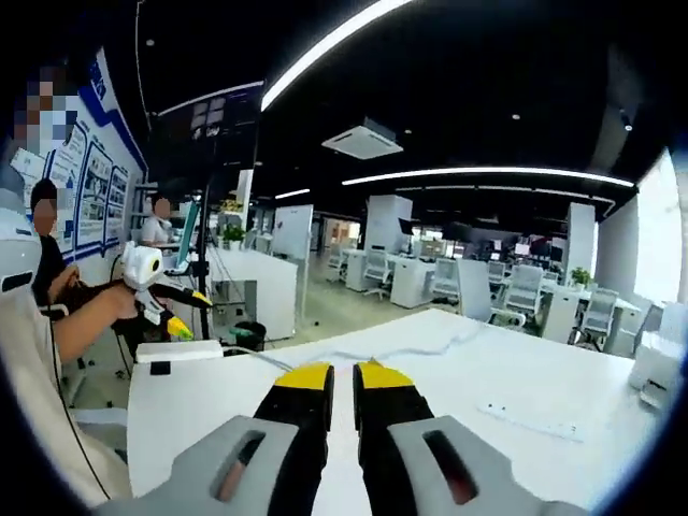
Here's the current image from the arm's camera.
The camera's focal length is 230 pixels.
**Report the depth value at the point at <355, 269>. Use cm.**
433.6 centimeters.

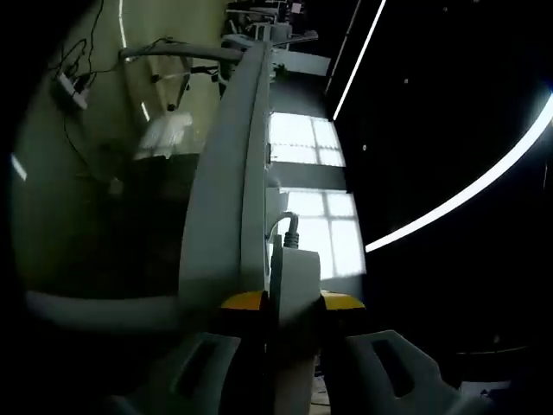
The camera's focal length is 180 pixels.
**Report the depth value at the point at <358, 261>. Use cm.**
287.2 centimeters.

